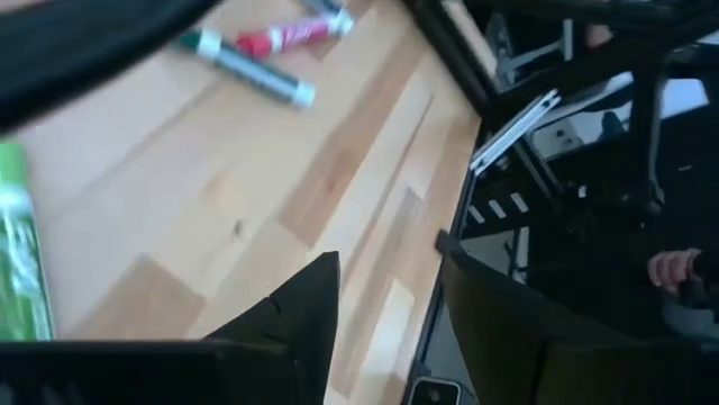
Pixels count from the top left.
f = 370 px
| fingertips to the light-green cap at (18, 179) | 7.0 in |
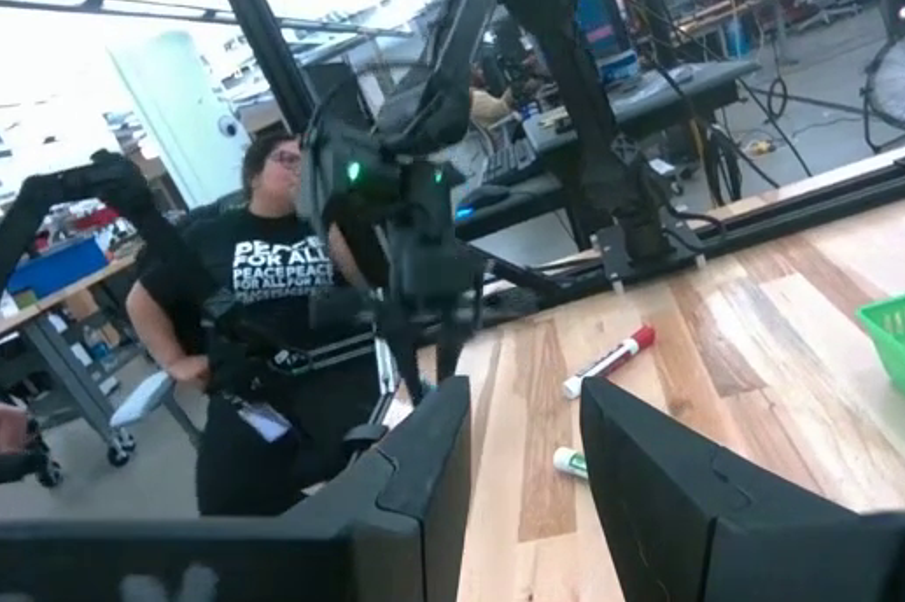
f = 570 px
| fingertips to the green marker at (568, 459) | 15.0 in |
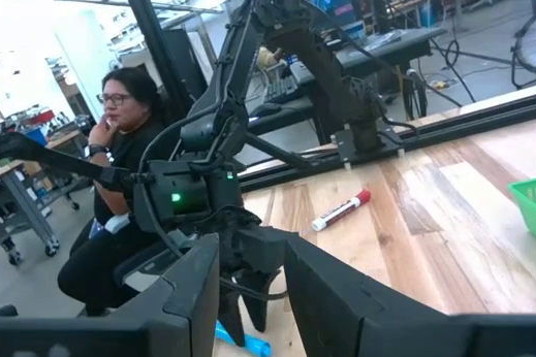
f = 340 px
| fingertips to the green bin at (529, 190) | 17.5 in |
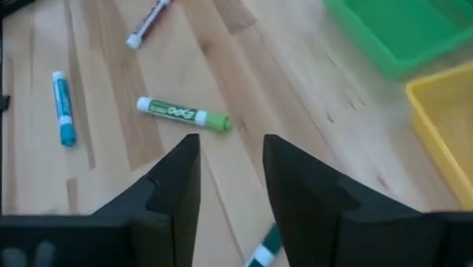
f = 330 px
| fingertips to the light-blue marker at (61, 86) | 16.1 in |
